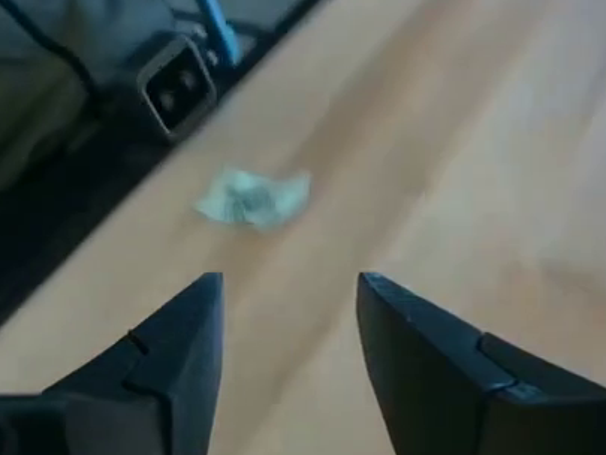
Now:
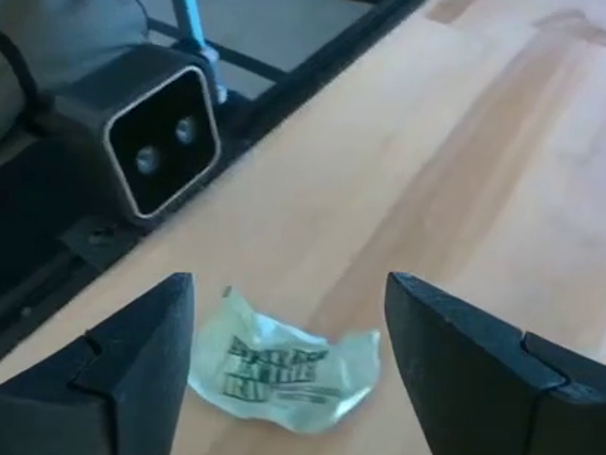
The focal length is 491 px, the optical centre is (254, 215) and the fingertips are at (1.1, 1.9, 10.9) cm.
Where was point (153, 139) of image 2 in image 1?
[167, 85]
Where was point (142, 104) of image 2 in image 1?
[159, 72]
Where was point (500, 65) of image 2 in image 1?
[418, 0]
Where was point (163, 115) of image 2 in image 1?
[172, 71]
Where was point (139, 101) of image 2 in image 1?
[157, 71]
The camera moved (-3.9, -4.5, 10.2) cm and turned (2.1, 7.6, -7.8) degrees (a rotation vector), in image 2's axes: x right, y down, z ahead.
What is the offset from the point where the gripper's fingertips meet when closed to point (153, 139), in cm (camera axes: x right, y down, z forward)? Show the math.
Match in image 1: (167, 85)
Lens distortion: small
With the camera's turn undone = (167, 85) rotated by (-2.1, -7.6, 7.8) degrees = (117, 85)
Shift in y = 85 - 139 = -54 px
Pixels from centre = 85 - 215 = -130 px
Depth = (focal length * move down - pixels from centre * move ahead) / shift = (491 * (-4.5) - (-130) * 10.2) / (-54) = (-2209.5 - (-1326)) / (-54) = -883.5 / (-54) = 16.4 cm
Right of the camera = (x - centre x) * depth / focal length = (153 - 254) * 16.4 / 491 = -3.4 cm
Down from the camera = (y - centre y) * depth / focal length = (139 - 215) * 16.4 / 491 = -2.5 cm
From the fingertips = (right, down, depth) - fingertips = (-3.4, -2.5, 16.4) - (1.1, 1.9, 10.9) = (-4.5, -4.4, 5.5) cm
Between the fingers? no
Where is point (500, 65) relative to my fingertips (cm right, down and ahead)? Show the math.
Match in image 1: (418, 0)
Lens distortion: small
With the camera's turn undone = (418, 0) rotated by (-2.1, -7.6, 7.8) degrees = (371, 47)
Shift in x = 371 - 500 = -129 px
Pixels from centre = 371 - 254 = 117 px
Depth = (focal length * move right - pixels from centre * move ahead) / shift = (491 * (-3.9) - 117 * 10.2) / (-129) = (-1914.9 - 1193.4) / (-129) = -3108.3 / (-129) = 24.1 cm
Right of the camera ≈ 12.3 cm
Down from the camera ≈ -7.4 cm
From the fingertips = (right, down, depth) - fingertips = (12.3, -7.4, 24.1) - (1.1, 1.9, 10.9) = (11.2, -9.3, 13.2) cm
Between the fingers? no
